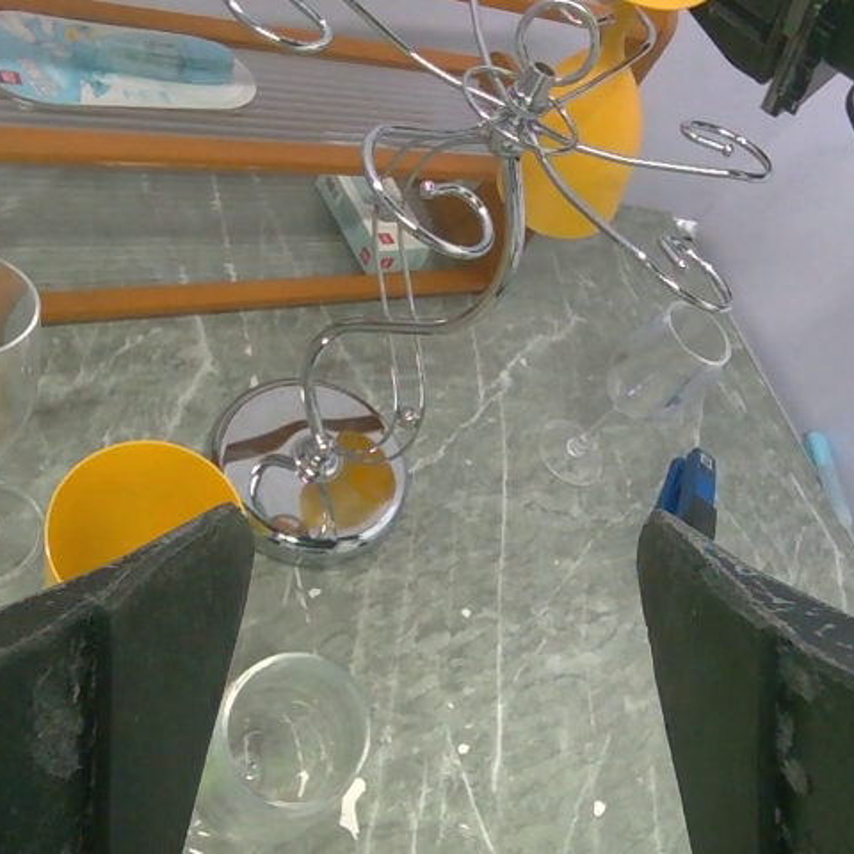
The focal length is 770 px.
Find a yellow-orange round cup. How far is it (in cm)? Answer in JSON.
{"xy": [145, 484], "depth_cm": 35.1}
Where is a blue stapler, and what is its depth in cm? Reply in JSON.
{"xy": [689, 490], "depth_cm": 67.3}
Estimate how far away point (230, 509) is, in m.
0.14
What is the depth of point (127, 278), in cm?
57.8
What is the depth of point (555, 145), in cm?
33.5
